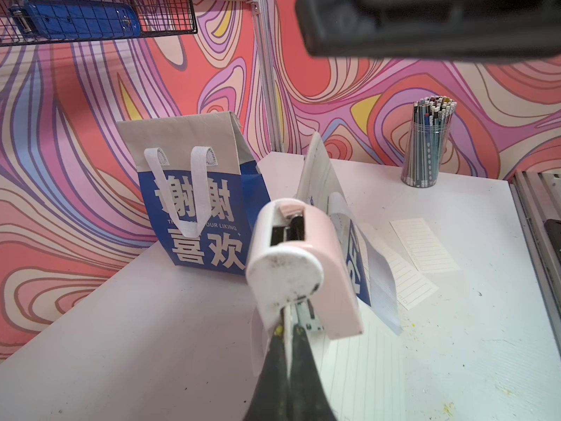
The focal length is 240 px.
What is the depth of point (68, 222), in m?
0.43
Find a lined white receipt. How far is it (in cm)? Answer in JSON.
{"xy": [416, 287], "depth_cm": 38.6}
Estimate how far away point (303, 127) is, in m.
0.85
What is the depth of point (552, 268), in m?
0.38
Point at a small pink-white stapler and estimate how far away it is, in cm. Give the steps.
Location: (296, 266)
Edge pixels: (251, 288), (343, 258)
Size in the image = √((343 − 251)² + (288 − 258)²) = 97 px
Real size ≈ 3.6 cm
Distance = focal length × real size / size in the image = 240 × 3.6 / 97 = 8.9 cm
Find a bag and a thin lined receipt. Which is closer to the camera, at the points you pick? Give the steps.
Bag: at (205, 196), depth ≈ 34.3 cm
Thin lined receipt: at (432, 259), depth ≈ 42.4 cm
Depths: 34.3 < 42.4
Closer: bag
